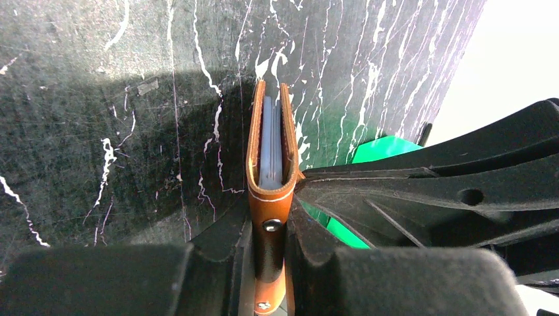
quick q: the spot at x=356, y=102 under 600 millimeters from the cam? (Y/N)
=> Y
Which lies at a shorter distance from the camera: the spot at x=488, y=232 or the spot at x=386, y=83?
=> the spot at x=488, y=232
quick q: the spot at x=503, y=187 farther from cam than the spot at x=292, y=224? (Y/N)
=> Y
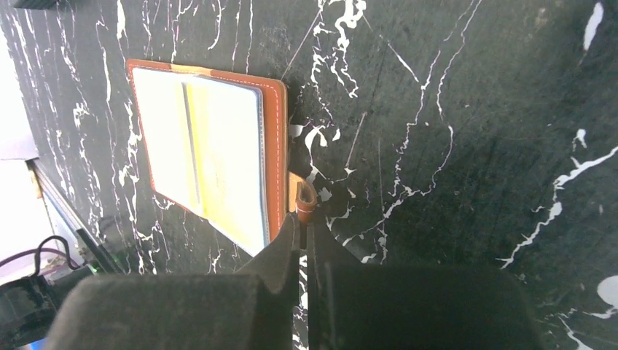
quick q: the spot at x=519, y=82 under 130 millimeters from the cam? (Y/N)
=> Y
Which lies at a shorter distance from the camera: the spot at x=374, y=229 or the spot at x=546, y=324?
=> the spot at x=546, y=324
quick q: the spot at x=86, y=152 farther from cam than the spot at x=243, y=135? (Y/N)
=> Y
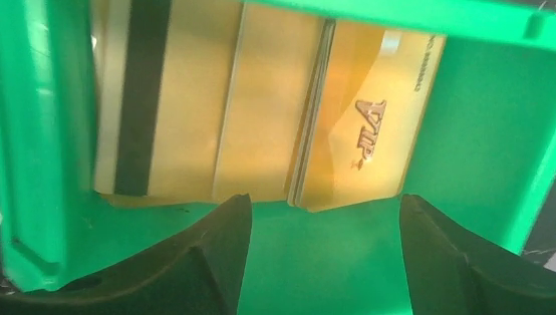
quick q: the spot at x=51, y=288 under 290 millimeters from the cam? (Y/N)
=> Y
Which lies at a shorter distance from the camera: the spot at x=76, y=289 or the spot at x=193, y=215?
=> the spot at x=76, y=289
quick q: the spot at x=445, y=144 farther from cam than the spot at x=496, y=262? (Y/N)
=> Y
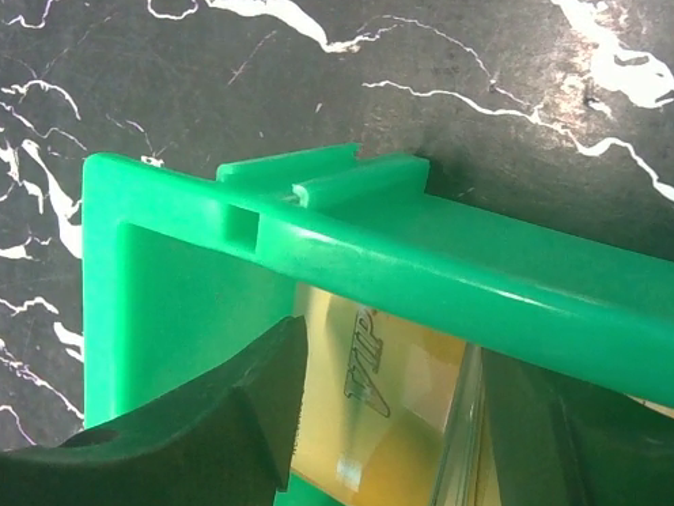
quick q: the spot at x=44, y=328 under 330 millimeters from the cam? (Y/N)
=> Y
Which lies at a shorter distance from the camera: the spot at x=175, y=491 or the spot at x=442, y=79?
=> the spot at x=175, y=491
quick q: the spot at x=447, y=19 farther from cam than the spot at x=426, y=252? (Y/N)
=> Y
